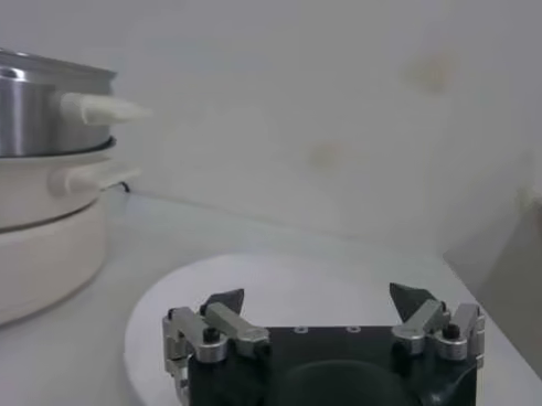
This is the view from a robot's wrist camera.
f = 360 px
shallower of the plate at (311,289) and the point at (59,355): point at (59,355)
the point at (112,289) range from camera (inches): 16.0
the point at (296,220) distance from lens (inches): 27.6
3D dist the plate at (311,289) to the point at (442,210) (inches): 14.1
